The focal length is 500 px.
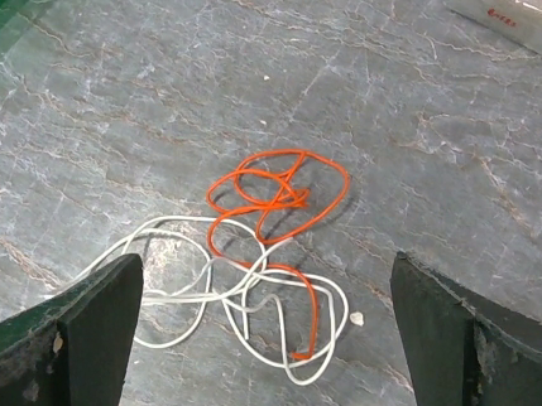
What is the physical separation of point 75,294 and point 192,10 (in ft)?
0.701

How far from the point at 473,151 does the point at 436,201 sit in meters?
0.033

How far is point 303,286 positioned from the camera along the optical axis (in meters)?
0.243

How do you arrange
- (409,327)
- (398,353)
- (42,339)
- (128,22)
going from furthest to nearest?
(128,22) → (398,353) → (409,327) → (42,339)

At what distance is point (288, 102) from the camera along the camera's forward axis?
0.871 ft

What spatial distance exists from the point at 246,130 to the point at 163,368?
0.128 m

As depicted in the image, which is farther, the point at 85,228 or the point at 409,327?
the point at 85,228

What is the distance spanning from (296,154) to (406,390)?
12.7 centimetres

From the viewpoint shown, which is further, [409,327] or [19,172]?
[19,172]

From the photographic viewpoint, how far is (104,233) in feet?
0.836

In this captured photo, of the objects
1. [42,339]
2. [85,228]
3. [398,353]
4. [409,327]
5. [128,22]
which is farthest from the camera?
[128,22]

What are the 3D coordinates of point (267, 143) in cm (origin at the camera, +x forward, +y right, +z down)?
(26.1, -0.2, -3.2)

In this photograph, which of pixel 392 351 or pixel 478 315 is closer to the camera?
pixel 478 315

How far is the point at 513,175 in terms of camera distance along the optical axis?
9.85 inches

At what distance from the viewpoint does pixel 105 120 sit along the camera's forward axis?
26.9cm

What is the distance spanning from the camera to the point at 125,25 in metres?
0.281

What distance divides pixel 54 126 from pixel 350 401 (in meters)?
0.210

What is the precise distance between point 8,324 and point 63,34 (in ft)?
0.764

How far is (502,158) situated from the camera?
253 mm

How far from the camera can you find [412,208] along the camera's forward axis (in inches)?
9.81

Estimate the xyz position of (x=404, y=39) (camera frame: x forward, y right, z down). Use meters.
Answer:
(0.270, 0.073, -0.090)

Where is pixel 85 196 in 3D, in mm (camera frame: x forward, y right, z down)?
(260, -98, -4)

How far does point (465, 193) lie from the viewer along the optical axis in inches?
9.82
